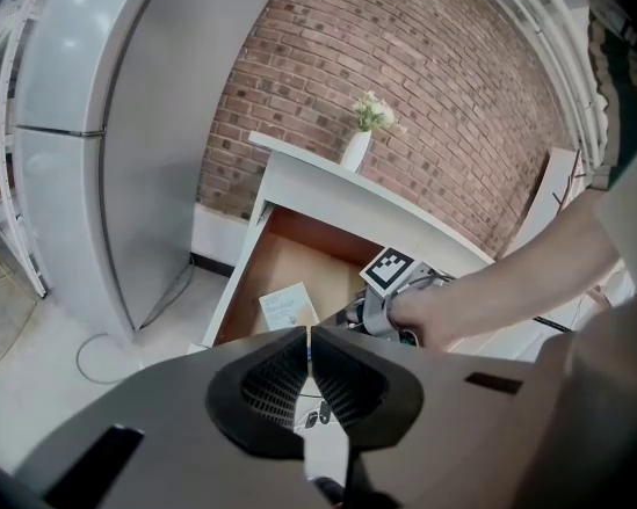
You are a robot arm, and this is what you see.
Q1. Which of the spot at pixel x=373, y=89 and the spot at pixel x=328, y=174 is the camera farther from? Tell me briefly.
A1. The more distant is the spot at pixel x=373, y=89.

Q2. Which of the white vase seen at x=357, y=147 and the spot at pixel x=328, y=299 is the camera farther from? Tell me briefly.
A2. The more distant is the white vase seen at x=357, y=147.

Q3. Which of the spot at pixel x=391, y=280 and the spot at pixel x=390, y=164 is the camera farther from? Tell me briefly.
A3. The more distant is the spot at pixel x=390, y=164.

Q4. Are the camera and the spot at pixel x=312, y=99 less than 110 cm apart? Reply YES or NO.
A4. YES

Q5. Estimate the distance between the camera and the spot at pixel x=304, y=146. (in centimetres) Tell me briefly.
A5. Looks like 69.1 cm.

